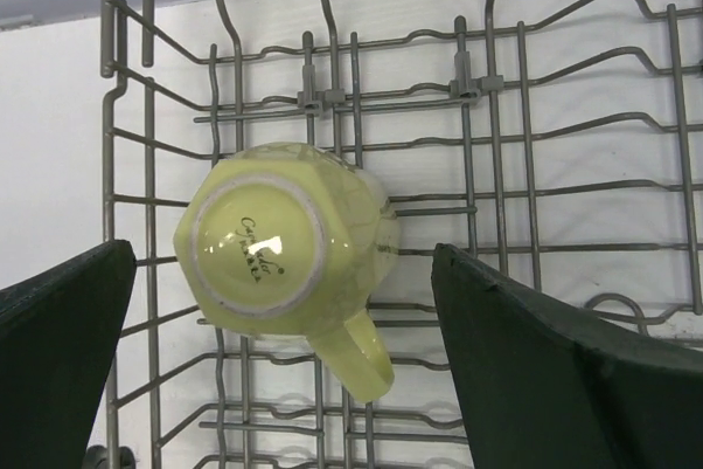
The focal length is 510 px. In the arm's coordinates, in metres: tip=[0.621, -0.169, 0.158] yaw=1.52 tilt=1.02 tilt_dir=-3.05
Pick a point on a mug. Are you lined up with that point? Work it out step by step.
Mug: pixel (285, 235)
Spot straight below the gripper: (294, 252)
Offset right in the image ~ -0.003 m
Offset up in the image ~ 0.005 m
Image right, in the arm's axes = (cos(yaw), sin(yaw)) = (cos(1.52), sin(1.52)) = (0.051, 0.999)
Image up, in the arm's axes = (-sin(yaw), cos(yaw)) = (-0.999, 0.051)
Move = offset right * image right + offset up * image up = -0.003 * (0.051, 0.999) + 0.005 * (-0.999, 0.051) = (-0.005, -0.003) m
New position = tip + move = (0.621, -0.169) + (-0.005, -0.003) = (0.616, -0.172) m
Distance to move = sqrt((-0.005)**2 + (-0.003)**2) = 0.006 m
Lined up (within 0.02 m)? 0.006 < 0.02, so yes
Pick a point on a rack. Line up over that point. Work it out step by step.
Rack: pixel (340, 105)
Spot straight below the gripper: (294, 252)
Offset right in the image ~ -0.003 m
Offset up in the image ~ 0.083 m
Image right, in the arm's axes = (cos(yaw), sin(yaw)) = (cos(1.52), sin(1.52)) = (0.051, 0.999)
Image up, in the arm's axes = (-sin(yaw), cos(yaw)) = (-0.999, 0.051)
Move = offset right * image right + offset up * image up = -0.003 * (0.051, 0.999) + 0.083 * (-0.999, 0.051) = (-0.083, 0.001) m
New position = tip + move = (0.621, -0.169) + (-0.083, 0.001) = (0.538, -0.168) m
Distance to move = sqrt((-0.083)**2 + 0.001**2) = 0.083 m
Lined up before the move (within 0.02 m)? 0.083 >= 0.02, so no
